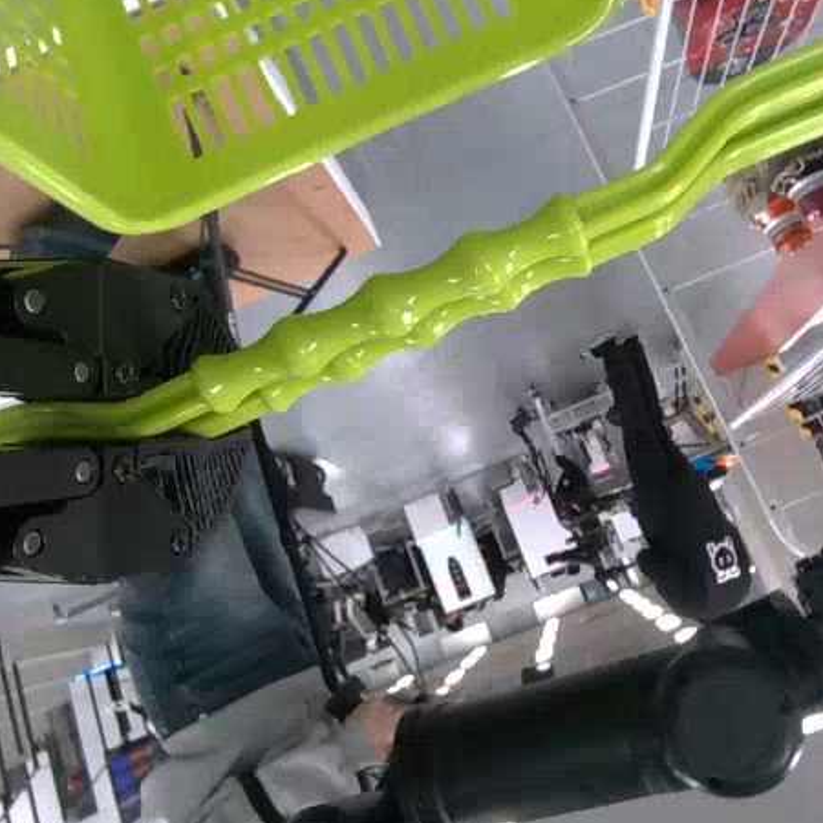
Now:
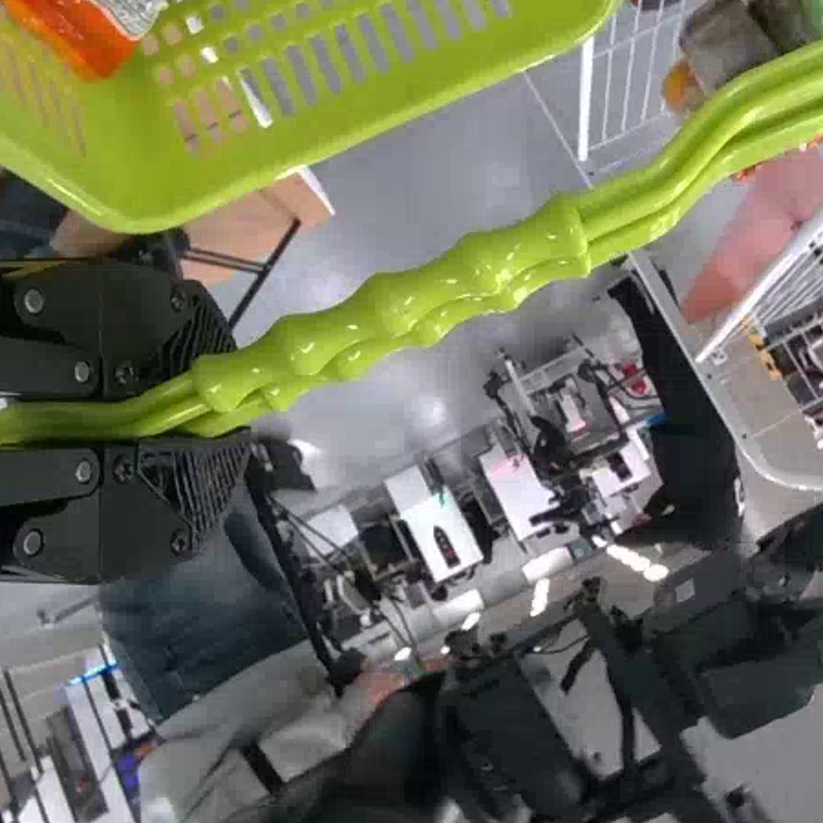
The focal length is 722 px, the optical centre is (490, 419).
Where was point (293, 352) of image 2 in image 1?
moved
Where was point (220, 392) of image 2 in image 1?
moved
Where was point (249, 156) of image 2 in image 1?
moved
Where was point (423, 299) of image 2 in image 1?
moved
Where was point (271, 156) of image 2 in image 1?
moved
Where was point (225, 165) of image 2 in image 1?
moved
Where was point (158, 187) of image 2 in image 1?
moved
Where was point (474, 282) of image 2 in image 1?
moved
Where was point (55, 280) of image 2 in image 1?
on the gripper
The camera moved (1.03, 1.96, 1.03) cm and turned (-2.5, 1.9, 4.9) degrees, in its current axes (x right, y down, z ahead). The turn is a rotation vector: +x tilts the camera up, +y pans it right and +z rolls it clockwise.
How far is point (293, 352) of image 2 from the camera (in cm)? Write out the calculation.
In image 1: it moved, so can't triangulate
Estimated depth ~ 14.5 cm
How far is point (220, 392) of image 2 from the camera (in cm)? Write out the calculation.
In image 1: it moved, so can't triangulate
Estimated depth ~ 14.8 cm
